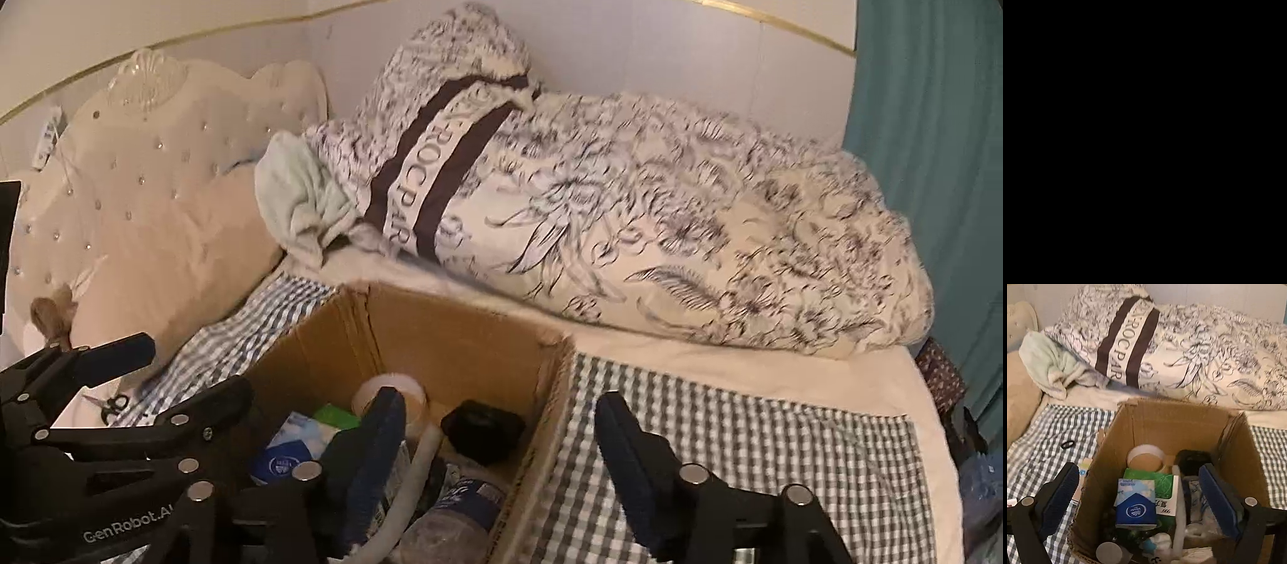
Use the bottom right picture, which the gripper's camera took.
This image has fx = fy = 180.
Need the closer of the floral duvet at <1218, 369> and the open cardboard box at <1168, 422> to the camera. Tell me briefly.
The open cardboard box is closer.
What depth would a depth sensor at the camera report for the green tissue pack at <1164, 480>? Tell me briefly.
I'd say 27.6 cm.
How distant is the open cardboard box at <1168, 422> from the green tissue pack at <1164, 480>? Tell me briefly.
I'd say 11.2 cm.
What's nearer the camera in this picture, the mint blanket at <1052, 364> or the blue tissue pack at <1135, 506>? Tell me briefly.
The blue tissue pack is closer.
Along the viewing direction, how far away is the tape roll at <1145, 458>? Tell me briefly.
Around 39.4 cm.
Work out how far the surface at <1252, 338> is from the camera's viewpoint. Tell me briefly.
Estimated at 59.3 cm.
Estimate, in the real 3D scene, the distance from the blue tissue pack at <1135, 506> to the tape roll at <1145, 458>. Tell me briefly.
Roughly 18.2 cm.
Report the depth value at the surface at <1283, 432>. Tell me briefly.
Close to 44.3 cm.
